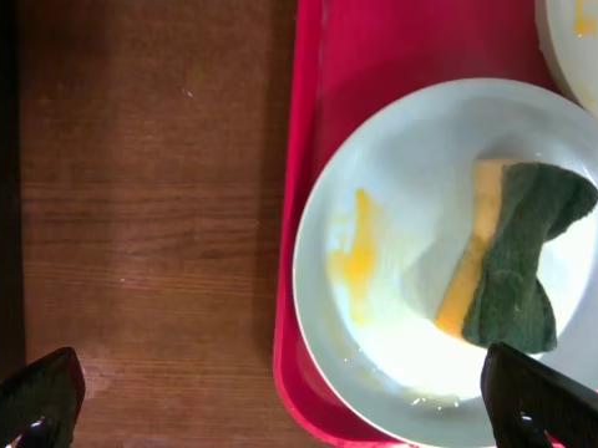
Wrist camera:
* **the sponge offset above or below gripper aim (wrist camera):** 0.002 metres up.
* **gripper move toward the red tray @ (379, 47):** 0.049 metres right, 0.063 metres up, 0.157 metres forward.
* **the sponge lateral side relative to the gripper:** Right.
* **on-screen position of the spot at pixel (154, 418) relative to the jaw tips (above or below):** Below.
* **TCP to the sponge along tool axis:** 0.103 metres.
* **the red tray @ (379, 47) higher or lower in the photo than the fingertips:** Higher.
